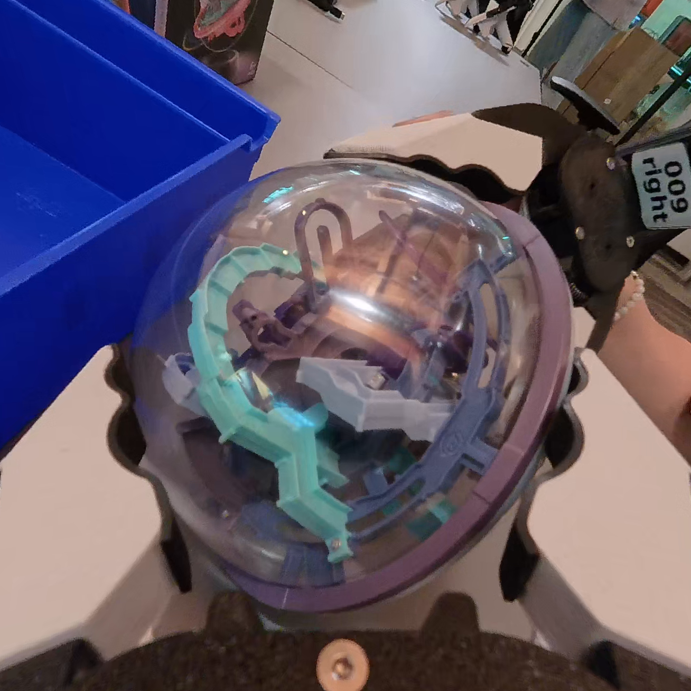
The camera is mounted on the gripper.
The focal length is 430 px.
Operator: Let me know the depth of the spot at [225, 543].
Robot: Maybe 116 mm.
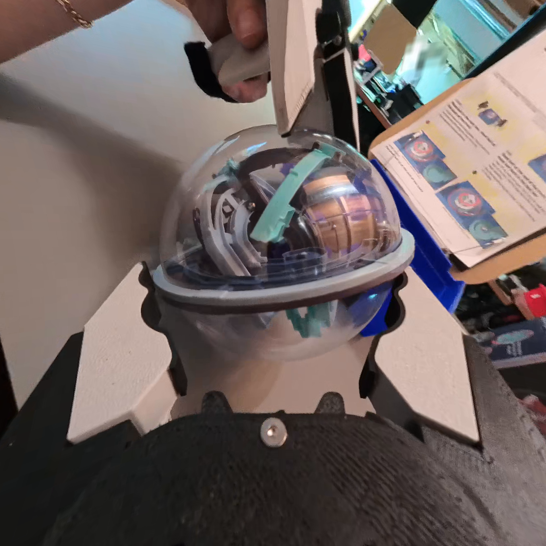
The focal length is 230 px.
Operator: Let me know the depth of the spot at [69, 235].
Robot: Maybe 166 mm.
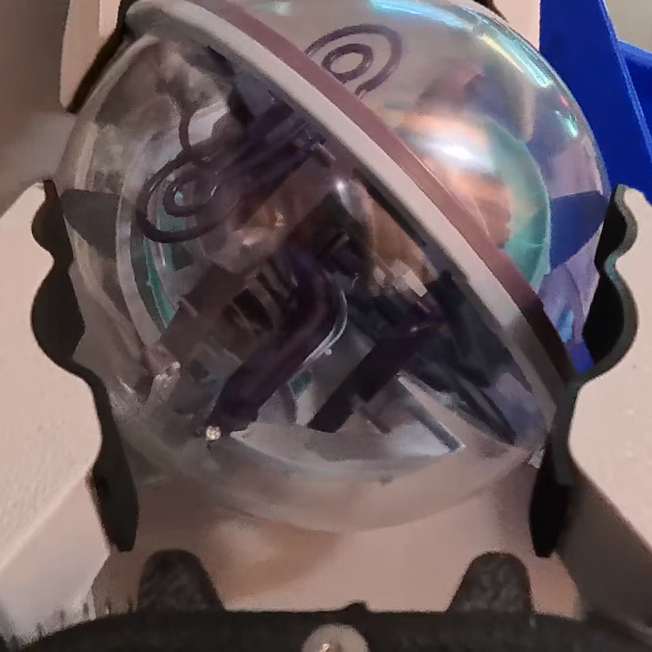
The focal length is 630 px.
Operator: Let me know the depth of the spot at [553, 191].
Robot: Maybe 129 mm.
